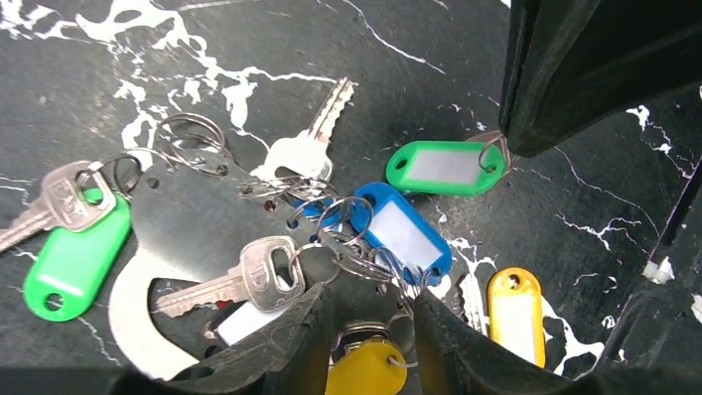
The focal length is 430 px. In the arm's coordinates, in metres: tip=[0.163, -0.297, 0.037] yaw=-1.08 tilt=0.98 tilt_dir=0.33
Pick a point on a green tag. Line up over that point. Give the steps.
Green tag: at (71, 267)
Going straight down, the gripper lands at: (364, 292)
Error right in the picture ~ -0.102 m
Error up in the picture ~ 0.008 m
Picture right, in the arm's axes = (cos(yaw), sin(yaw)) = (cos(-1.08), sin(-1.08)) = (0.471, -0.882)
Picture up, in the arm's axes = (-sin(yaw), cos(yaw)) = (0.882, 0.471)
Move = error right * picture right + error up * picture up = -0.102 * (0.471, -0.882) + 0.008 * (0.882, 0.471) = (-0.041, 0.094) m
New position = tip + move = (0.163, -0.297) + (-0.041, 0.094) = (0.122, -0.203) m
Length of the move = sqrt((-0.041)**2 + 0.094**2) = 0.103 m
Lined up to begin with (within 0.02 m)? 0.103 >= 0.02, so no
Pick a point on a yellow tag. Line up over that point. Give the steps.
Yellow tag: at (516, 318)
Going straight down, the gripper lands at: (364, 292)
Error right in the picture ~ 0.066 m
Error up in the picture ~ -0.012 m
Picture right, in the arm's axes = (cos(yaw), sin(yaw)) = (cos(-1.08), sin(-1.08)) = (0.471, -0.882)
Picture up, in the arm's axes = (-sin(yaw), cos(yaw)) = (0.882, 0.471)
Move = error right * picture right + error up * picture up = 0.066 * (0.471, -0.882) + (-0.012) * (0.882, 0.471) = (0.021, -0.064) m
New position = tip + move = (0.163, -0.297) + (0.021, -0.064) = (0.184, -0.361) m
Length of the move = sqrt(0.021**2 + (-0.064)**2) = 0.067 m
Lined up to begin with (within 0.02 m)? 0.067 >= 0.02, so no
